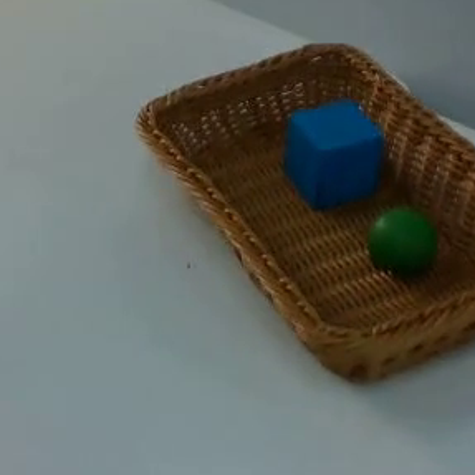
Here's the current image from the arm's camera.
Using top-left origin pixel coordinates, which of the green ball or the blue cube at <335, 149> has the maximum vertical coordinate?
the green ball
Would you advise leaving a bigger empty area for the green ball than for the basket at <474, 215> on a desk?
no
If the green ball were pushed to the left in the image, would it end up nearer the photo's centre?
yes
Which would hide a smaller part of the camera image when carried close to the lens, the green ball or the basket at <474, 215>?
the green ball
